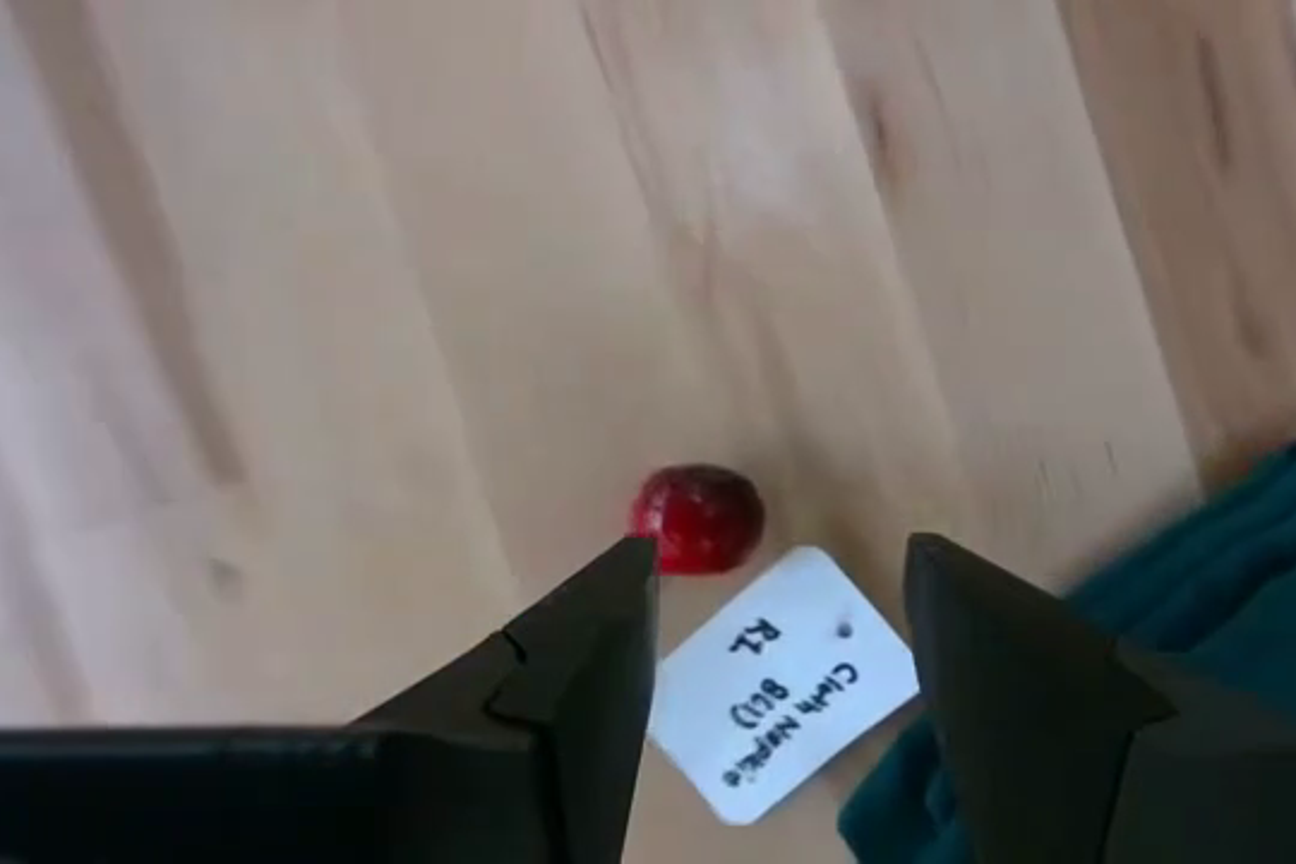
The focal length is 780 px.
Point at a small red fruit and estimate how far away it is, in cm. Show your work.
Location: (694, 517)
Endpoints: (630, 519), (764, 519)
Span in pixels = 764 − 630 = 134 px
Real span ≈ 2.4 cm
Depth = focal length × real span ÷ span in pixels = 780 × 2.4 ÷ 134 = 14.0 cm
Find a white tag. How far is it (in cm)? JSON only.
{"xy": [781, 673], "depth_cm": 15.1}
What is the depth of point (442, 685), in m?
0.06
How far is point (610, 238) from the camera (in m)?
0.15
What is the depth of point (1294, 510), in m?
0.14
